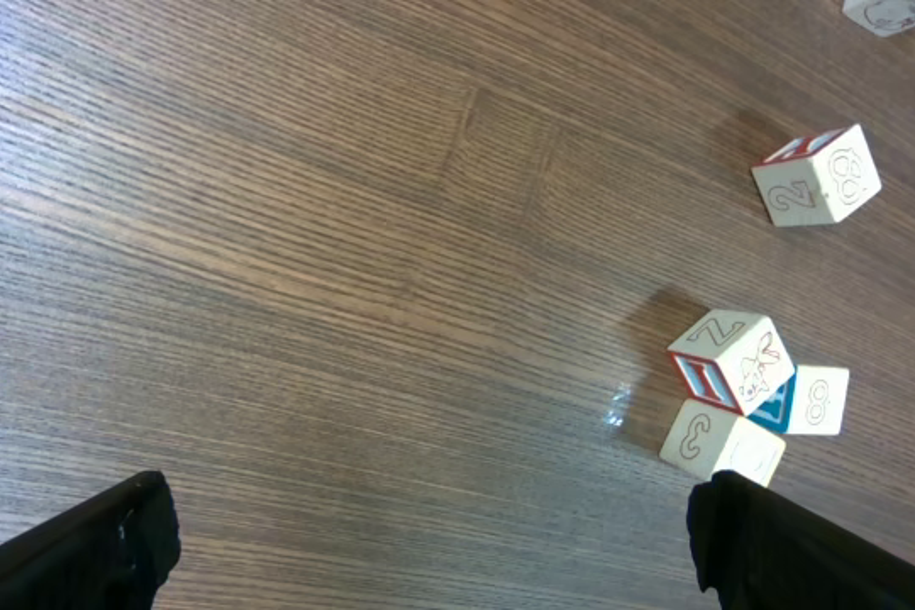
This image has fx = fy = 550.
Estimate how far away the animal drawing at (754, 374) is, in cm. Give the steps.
Actual span ≈ 2.8 cm
Edge pixels: (744, 401), (770, 334)
Span in pixels = √((770 − 744)² + (401 − 334)²) = 72 px
Depth = focal length × actual span / span in pixels = 550 × 2.8 / 72 = 21.4 cm
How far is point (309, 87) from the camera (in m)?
0.18
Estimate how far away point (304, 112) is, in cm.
18.5
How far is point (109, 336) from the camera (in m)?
0.17
